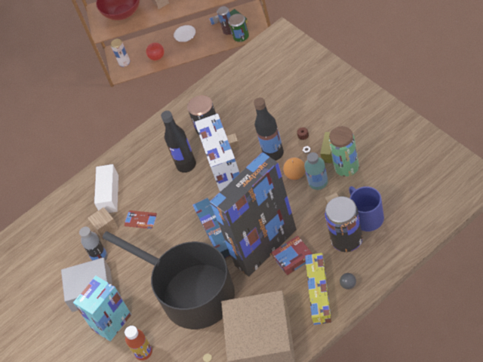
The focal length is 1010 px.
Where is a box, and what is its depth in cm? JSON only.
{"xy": [211, 226], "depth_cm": 275.3}
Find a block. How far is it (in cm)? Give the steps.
Position in the image: (106, 188)
Opposite edges: (95, 188), (117, 188)
Size in the image = 117 - 95 = 22 px
Real size ~ 6.2 cm
Depth = focal length * real size / size in the image = 1010 * 6.2 / 22 = 284.6 cm
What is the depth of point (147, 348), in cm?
257.6
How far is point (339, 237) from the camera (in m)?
2.607
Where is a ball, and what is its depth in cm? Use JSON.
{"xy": [348, 280], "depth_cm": 257.4}
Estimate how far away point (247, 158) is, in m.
2.913
